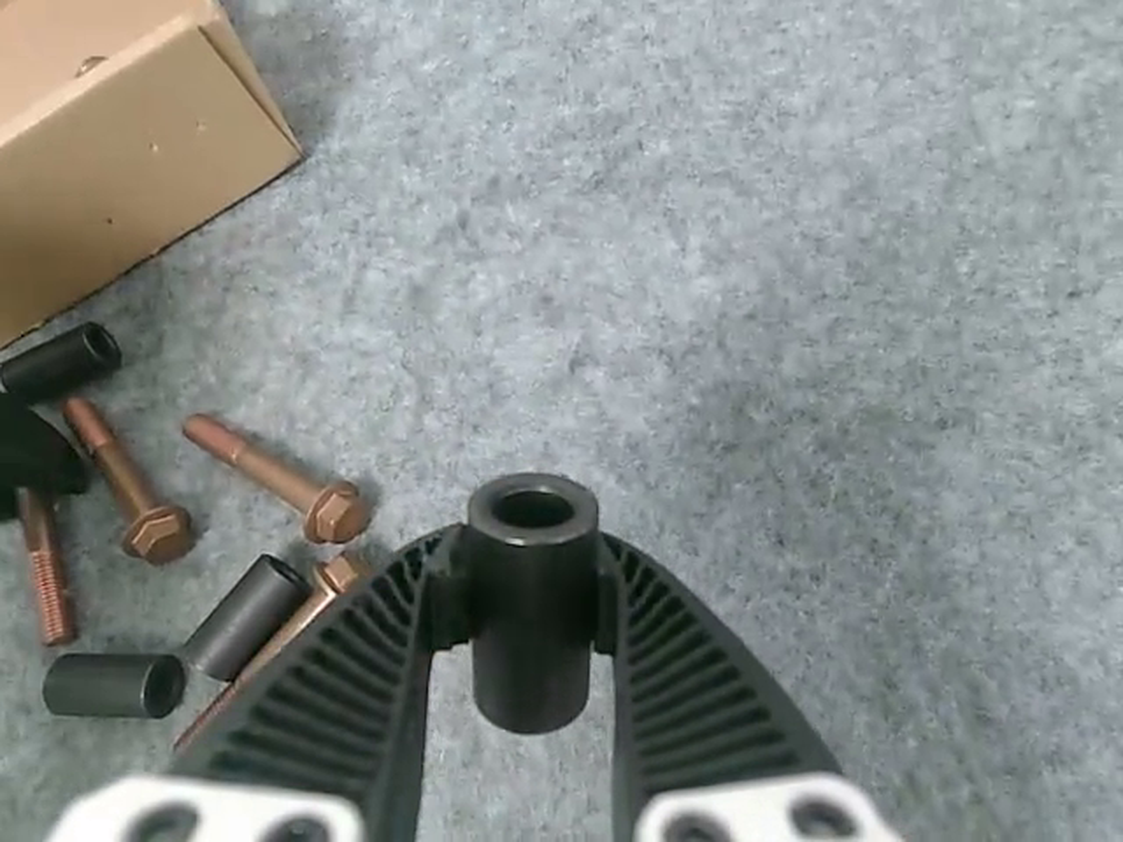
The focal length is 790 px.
Give the true size of the black sleeve along its longest axis. Answer in a sentence. Answer: The estimated length of the black sleeve is 1.7 inches.
Teleop here, how wide is the black sleeve so I can set the jaws? Answer in a sentence. Answer: In reality, the black sleeve is 0.8 inches wide.
